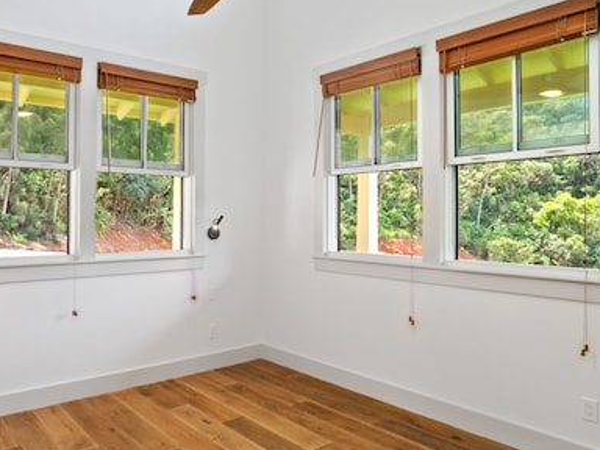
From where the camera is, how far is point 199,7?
114 inches

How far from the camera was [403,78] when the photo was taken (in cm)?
362

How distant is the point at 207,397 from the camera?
361cm

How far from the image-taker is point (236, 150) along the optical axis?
4.44 m

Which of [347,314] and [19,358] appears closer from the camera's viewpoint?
[19,358]

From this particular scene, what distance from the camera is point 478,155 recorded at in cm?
327

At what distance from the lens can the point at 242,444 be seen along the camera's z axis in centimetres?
290

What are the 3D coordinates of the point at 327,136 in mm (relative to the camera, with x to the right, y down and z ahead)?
(196, -680, 4128)

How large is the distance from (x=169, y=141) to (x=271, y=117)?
0.97 meters

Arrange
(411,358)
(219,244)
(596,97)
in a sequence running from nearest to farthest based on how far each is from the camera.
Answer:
(596,97) < (411,358) < (219,244)

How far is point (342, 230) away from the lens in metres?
4.16

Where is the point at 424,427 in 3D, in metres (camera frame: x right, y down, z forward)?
(0.74, 1.23, 3.27)

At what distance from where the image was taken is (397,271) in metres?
3.63

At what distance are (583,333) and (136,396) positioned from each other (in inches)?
108

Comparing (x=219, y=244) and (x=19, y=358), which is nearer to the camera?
(x=19, y=358)

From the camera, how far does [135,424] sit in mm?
3092

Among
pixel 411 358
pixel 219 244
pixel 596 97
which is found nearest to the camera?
pixel 596 97

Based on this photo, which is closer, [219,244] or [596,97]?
[596,97]

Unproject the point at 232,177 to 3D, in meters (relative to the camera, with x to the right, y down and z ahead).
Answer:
(-0.59, -0.40, 4.41)

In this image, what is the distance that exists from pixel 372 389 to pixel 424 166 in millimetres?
1578

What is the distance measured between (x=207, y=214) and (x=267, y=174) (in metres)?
0.71

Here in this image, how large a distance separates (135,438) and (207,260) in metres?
1.65

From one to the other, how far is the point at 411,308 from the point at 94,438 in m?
2.13
